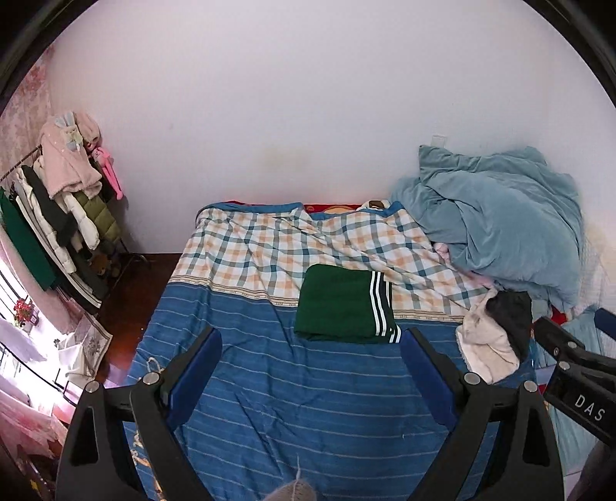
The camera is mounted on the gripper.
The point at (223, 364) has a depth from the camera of 65cm.
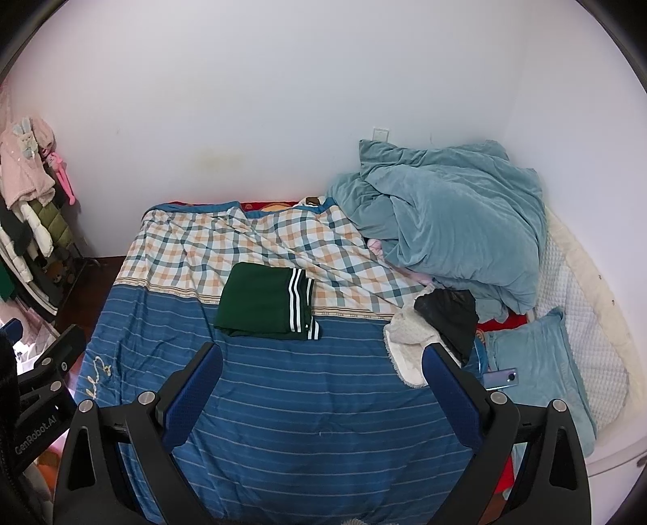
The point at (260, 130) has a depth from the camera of 100cm.
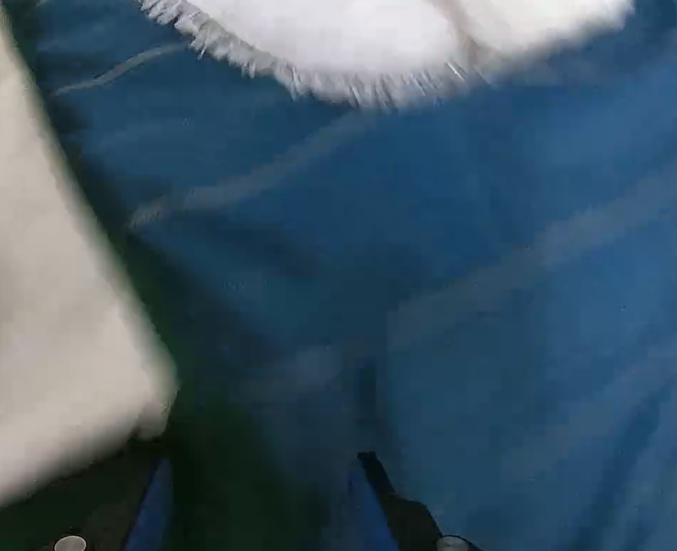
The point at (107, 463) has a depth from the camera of 9cm.
